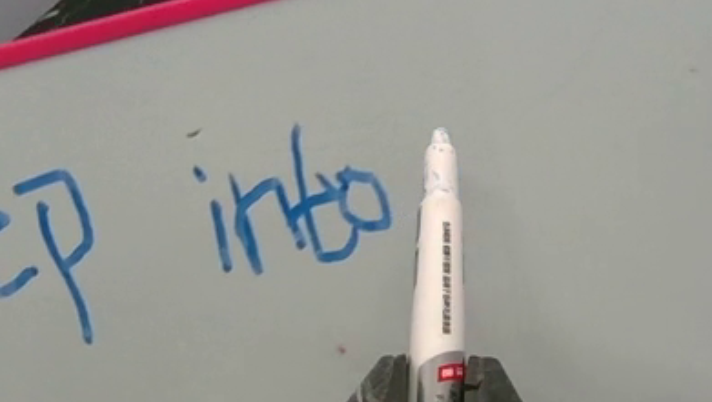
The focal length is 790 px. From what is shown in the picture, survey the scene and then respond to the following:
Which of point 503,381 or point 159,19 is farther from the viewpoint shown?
point 159,19

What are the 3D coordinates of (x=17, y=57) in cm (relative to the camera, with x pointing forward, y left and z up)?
(23.2, 8.9, 3.8)

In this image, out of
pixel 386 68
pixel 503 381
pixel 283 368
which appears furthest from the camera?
pixel 283 368

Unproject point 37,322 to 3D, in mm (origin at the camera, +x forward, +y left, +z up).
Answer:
(253, 95, -38)

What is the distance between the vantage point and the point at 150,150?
236mm

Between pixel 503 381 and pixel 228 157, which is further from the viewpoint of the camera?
pixel 228 157

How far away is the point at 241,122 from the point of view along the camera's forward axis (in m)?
0.231

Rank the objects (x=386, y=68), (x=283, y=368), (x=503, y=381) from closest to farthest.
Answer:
(x=503, y=381) < (x=386, y=68) < (x=283, y=368)

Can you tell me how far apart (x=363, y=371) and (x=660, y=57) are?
12.9 centimetres

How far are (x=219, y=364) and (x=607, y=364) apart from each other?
12.2cm

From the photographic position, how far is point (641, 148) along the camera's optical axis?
0.722ft

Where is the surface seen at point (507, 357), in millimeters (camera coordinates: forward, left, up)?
(241, -48, -49)

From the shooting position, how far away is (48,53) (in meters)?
0.231

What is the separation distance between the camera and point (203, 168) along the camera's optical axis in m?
0.236

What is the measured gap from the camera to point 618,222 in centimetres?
22.6

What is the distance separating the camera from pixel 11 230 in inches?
9.68

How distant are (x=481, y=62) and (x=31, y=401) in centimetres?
17.4

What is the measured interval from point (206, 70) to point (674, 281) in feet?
0.487

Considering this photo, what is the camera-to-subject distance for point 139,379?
255 mm

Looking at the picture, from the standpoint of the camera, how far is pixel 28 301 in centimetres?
25.2

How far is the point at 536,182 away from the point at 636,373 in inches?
2.80

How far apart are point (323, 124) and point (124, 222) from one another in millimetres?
65
